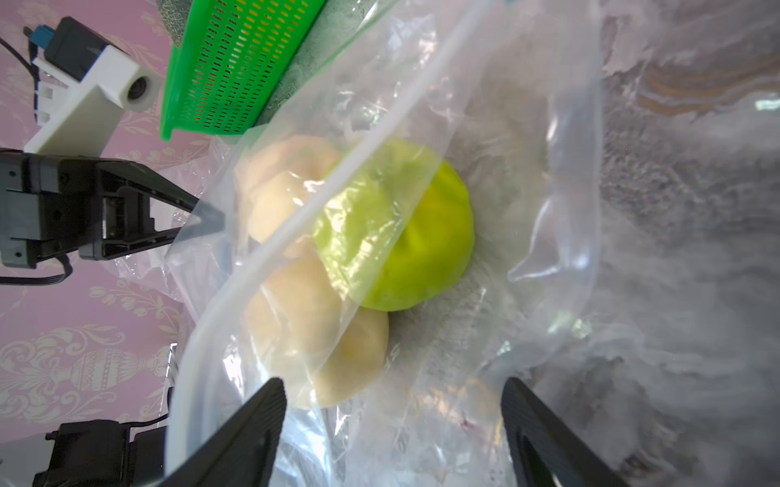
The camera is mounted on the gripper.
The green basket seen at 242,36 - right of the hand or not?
no
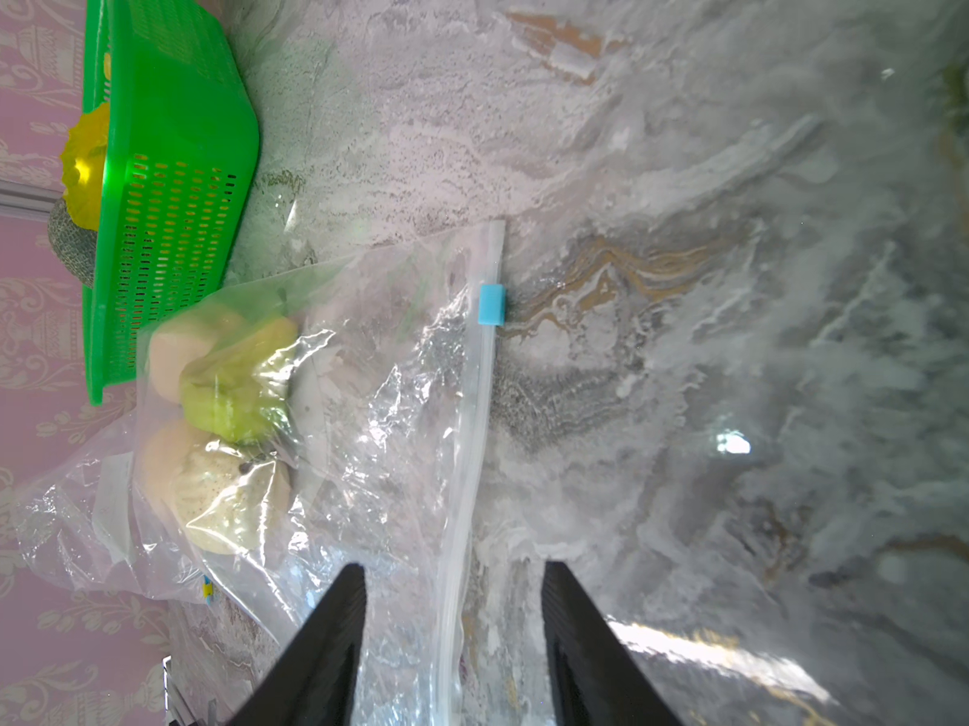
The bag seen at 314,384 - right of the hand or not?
no
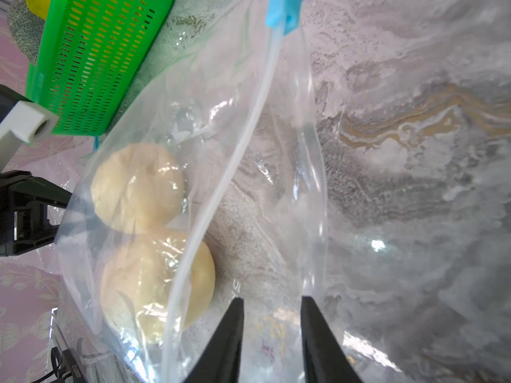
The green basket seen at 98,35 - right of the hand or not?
no
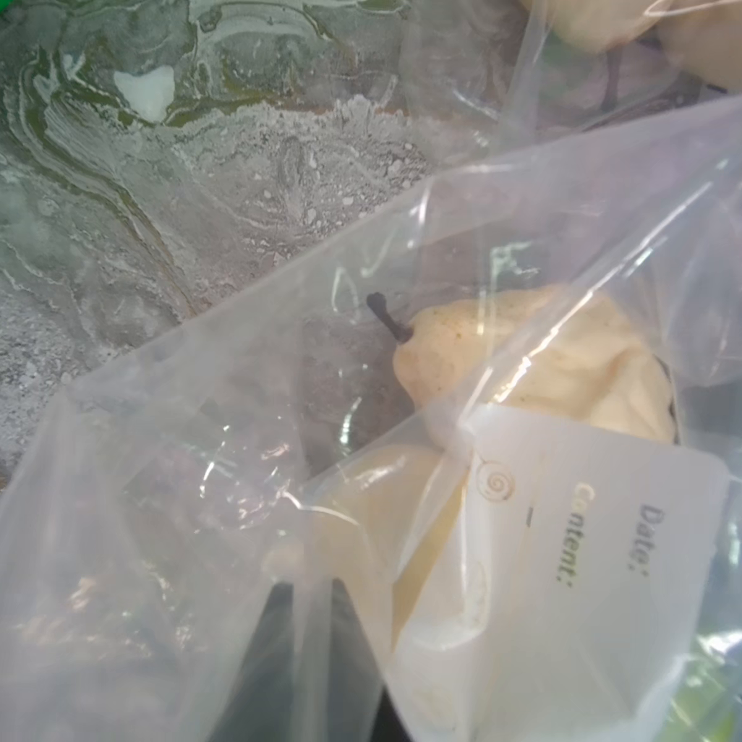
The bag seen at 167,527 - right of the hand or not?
no
